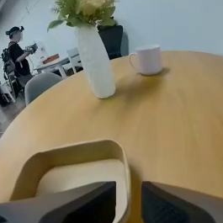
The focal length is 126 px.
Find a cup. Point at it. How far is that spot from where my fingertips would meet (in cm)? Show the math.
Where the fingertips would meet: pixel (116, 178), depth ≈ 10.7 cm
Cup: pixel (147, 60), depth ≈ 39.7 cm
Forward = object depth − fingertip depth = 39.7 − 10.7 = 29.0 cm
Right of the fingertips ≈ 8.3 cm
Down from the fingertips ≈ -24.9 cm
Straight-line distance = √(forward² + right² + down²) = √(29.0² + 8.3² + (-24.9)²) = 39.1 cm
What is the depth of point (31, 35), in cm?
250.8
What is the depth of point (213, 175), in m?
0.145
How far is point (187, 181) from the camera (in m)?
0.150
